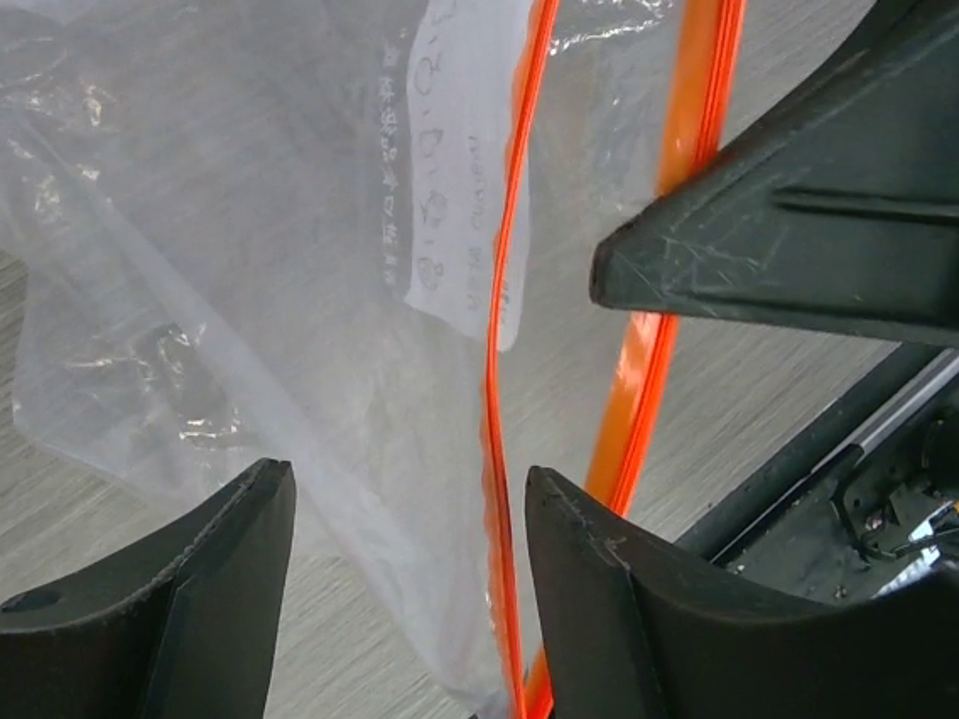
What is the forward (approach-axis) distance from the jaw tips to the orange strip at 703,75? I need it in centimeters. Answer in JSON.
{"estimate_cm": 4.6}
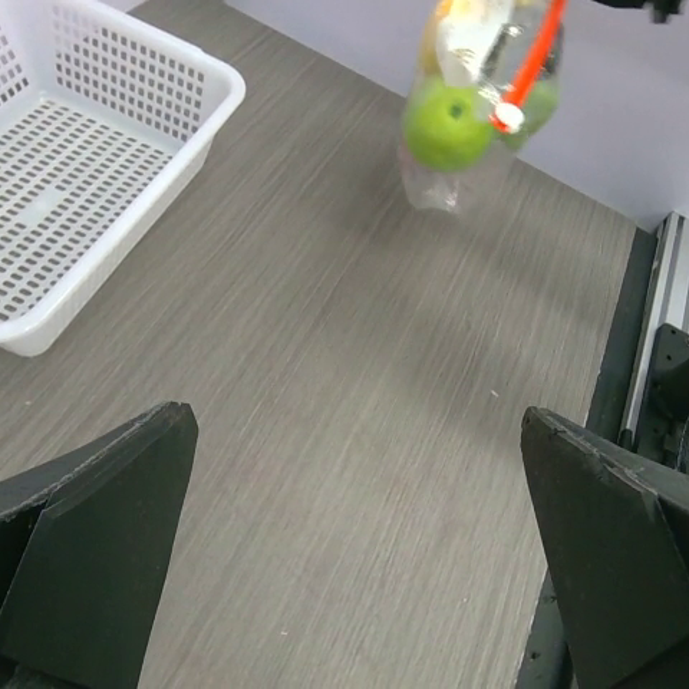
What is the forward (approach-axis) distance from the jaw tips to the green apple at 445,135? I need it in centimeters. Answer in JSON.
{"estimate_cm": 33.0}
